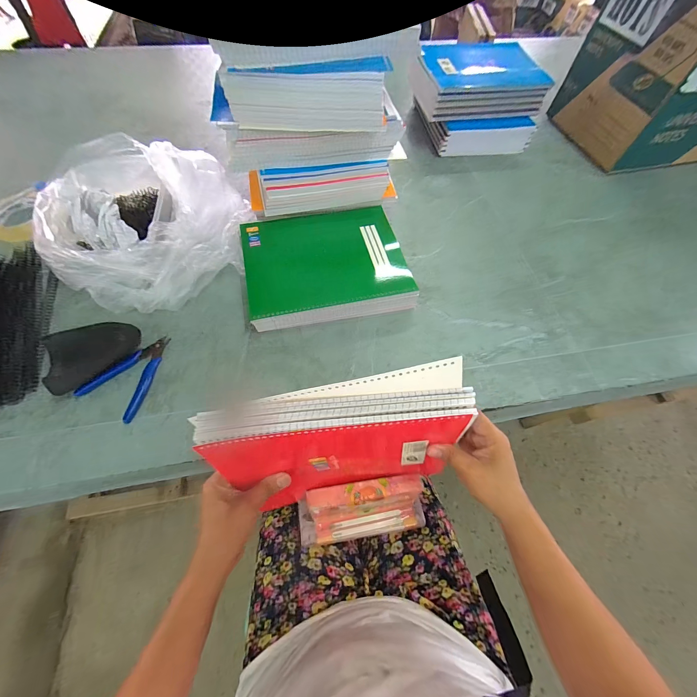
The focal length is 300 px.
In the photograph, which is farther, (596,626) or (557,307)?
(557,307)

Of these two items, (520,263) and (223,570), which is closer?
(223,570)

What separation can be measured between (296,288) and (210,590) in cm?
37.1

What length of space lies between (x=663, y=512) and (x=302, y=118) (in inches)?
70.02

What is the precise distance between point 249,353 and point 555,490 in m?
1.317

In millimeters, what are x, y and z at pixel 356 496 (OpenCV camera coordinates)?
(10, 188, 379)

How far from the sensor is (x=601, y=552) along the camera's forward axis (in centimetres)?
109.8

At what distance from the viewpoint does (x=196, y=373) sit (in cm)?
41.6

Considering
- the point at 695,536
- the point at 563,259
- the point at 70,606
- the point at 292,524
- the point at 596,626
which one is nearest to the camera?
the point at 596,626

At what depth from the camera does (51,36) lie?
5.228 ft

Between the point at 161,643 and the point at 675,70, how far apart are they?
1.111m

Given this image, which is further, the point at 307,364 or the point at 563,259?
the point at 563,259

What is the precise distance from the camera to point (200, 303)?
1.536 ft

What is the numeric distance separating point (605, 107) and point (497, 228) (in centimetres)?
42.9

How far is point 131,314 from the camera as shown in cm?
45.5

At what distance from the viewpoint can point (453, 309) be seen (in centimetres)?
48.2

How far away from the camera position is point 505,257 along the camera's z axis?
1.785 ft

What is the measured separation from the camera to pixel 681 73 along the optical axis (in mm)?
532

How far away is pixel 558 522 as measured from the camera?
1159 mm

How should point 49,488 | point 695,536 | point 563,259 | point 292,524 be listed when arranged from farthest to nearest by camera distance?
point 695,536 > point 563,259 > point 292,524 > point 49,488

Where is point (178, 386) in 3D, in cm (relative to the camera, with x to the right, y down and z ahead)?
(-23.3, 5.3, 40.6)

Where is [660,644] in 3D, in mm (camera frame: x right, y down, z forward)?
(1160, 1100, 1103)

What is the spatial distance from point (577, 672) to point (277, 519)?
372 mm
